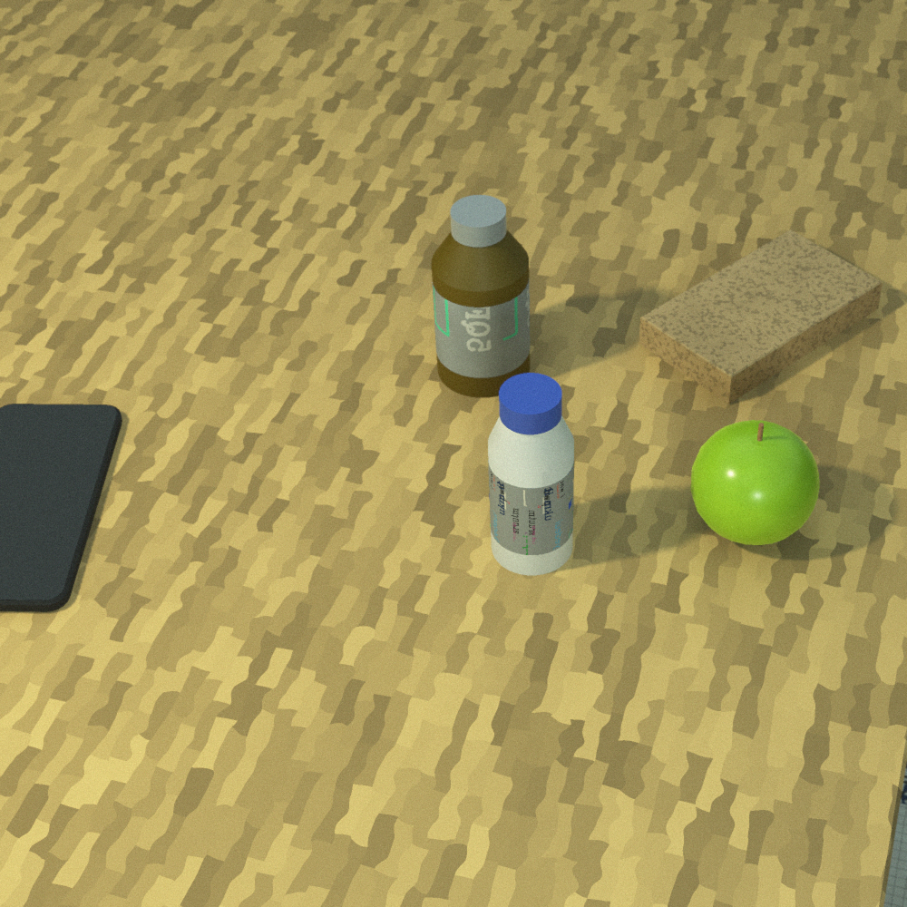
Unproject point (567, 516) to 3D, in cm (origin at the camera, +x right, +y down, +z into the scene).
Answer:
(5.7, 3.1, 83.8)

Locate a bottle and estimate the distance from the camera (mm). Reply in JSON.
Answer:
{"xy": [531, 477], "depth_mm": 806}

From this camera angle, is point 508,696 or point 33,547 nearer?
point 508,696

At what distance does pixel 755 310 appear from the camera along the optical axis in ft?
3.178

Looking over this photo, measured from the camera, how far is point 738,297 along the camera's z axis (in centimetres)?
97.9

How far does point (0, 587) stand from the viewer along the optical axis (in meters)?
0.851

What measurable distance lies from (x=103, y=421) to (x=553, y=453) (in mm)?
280

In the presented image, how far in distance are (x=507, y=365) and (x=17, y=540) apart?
0.927ft

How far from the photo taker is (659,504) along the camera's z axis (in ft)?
2.910

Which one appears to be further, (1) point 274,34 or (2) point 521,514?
(1) point 274,34

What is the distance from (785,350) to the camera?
3.121 feet

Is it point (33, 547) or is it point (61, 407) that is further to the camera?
point (61, 407)

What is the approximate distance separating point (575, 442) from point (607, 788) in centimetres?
23.0

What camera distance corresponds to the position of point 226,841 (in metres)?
0.745

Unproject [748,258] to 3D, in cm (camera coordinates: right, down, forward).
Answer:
(17.7, -11.7, 100.5)

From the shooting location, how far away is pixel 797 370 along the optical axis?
96.1 centimetres

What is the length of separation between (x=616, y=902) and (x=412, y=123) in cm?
62.6

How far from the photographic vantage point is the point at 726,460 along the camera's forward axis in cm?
83.1
